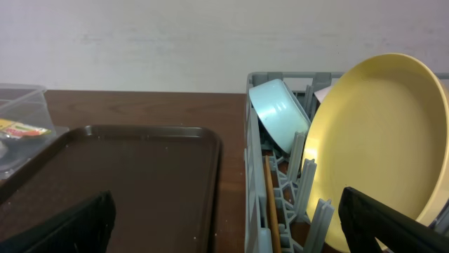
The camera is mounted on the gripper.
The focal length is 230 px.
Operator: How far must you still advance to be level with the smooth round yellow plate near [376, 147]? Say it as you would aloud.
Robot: thirteen centimetres
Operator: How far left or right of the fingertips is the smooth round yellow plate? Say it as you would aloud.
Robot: right fifteen centimetres
